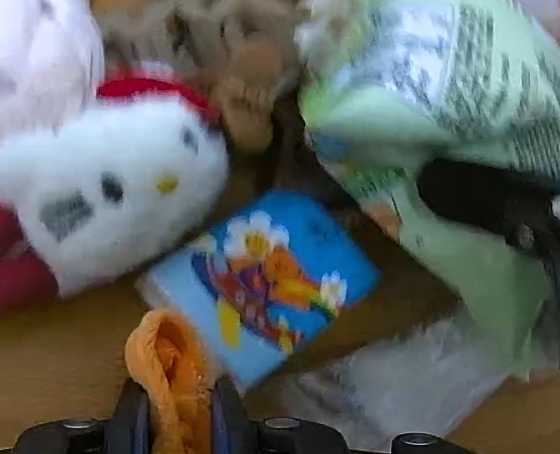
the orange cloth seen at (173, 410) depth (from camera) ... 11.9 centimetres
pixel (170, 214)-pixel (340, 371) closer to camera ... Pixel (170, 214)
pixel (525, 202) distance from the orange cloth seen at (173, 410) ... 8.8 centimetres
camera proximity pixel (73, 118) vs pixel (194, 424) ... Pixel (194, 424)
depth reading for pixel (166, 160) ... 17.6 centimetres
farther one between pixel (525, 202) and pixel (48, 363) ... Pixel (48, 363)
